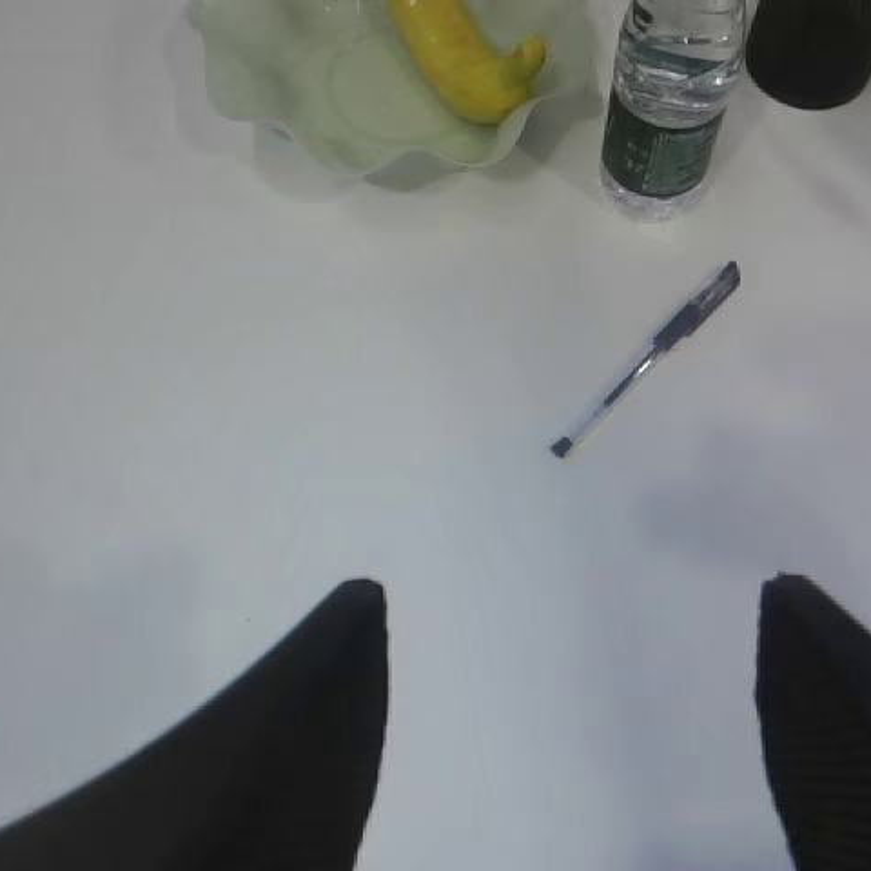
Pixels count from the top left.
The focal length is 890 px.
Q1. Were this image turned on its side clockwise, would the banana at (x=476, y=80) be shown below or above the bottle at (x=683, y=46)?
A1. above

Q2. Shove the banana at (x=476, y=80) away from the bottle at (x=683, y=46): does it go left or right in this picture?
A2. left

